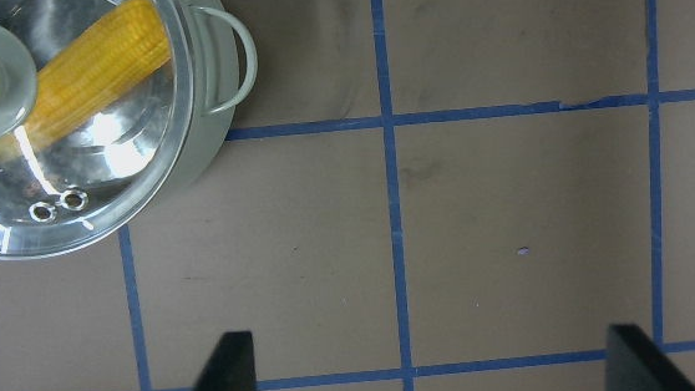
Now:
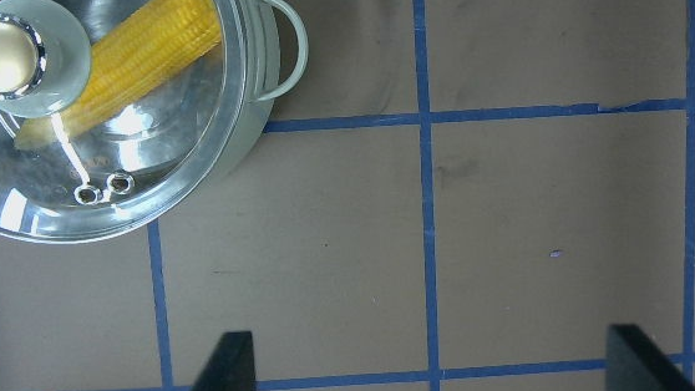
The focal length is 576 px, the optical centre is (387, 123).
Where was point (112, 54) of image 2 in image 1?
[66, 71]
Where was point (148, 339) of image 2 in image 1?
[124, 345]
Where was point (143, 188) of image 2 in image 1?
[98, 204]
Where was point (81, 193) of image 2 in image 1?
[36, 211]
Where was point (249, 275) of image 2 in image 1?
[221, 281]
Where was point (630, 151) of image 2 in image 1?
[594, 147]
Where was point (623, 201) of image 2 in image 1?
[588, 196]
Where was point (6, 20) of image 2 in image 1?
out of view
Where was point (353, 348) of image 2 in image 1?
[325, 348]
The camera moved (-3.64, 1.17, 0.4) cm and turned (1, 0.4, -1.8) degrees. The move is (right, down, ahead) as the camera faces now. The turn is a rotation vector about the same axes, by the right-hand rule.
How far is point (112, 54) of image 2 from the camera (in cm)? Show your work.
In image 1: (66, 71)
Lens distortion: small
Corrected for the turn = (66, 71) rotated by (-1, -0.4, 1.8) degrees = (63, 71)
Parallax in x = 63 - 112 = -49 px
Pixels from centre = 63 - 387 = -324 px
Depth = (focal length × move right - pixels from centre × move ahead) / parallax = (576 × (-3.64) - (-324) × 0.4) / (-49) = (-2096.64 - (-129.6)) / (-49) = -1967.04 / (-49) = 40.1 cm
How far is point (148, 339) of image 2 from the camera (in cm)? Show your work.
In image 1: (124, 345)
Lens distortion: small
Corrected for the turn = (124, 345) rotated by (-1, -0.4, 1.8) degrees = (110, 349)
Parallax in x = 110 - 148 = -38 px
Pixels from centre = 110 - 387 = -277 px
Depth = (focal length × move right - pixels from centre × move ahead) / parallax = (576 × (-3.64) - (-277) × 0.4) / (-38) = (-2096.64 - (-110.8)) / (-38) = -1985.84 / (-38) = 52.3 cm
